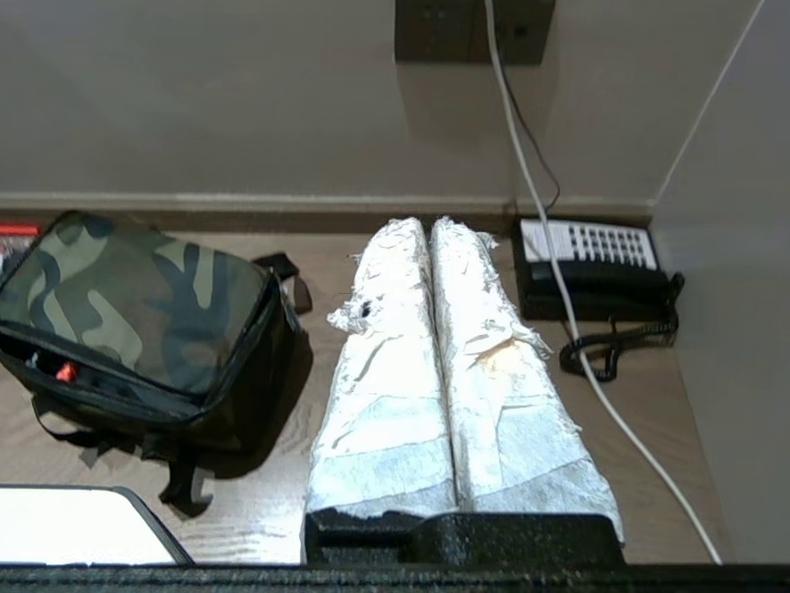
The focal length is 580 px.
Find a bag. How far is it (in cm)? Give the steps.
Location: (143, 323)
Edge pixels: (21, 259), (273, 408)
Span in the image = sqrt((273 - 21)**2 + (408 - 259)**2) = 293 px
Actual span ~ 36.3 cm
Depth = focal length * actual span / span in the image = 580 * 36.3 / 293 = 71.9 cm
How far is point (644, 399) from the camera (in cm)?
78.2
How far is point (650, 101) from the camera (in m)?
0.739
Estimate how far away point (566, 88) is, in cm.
72.7
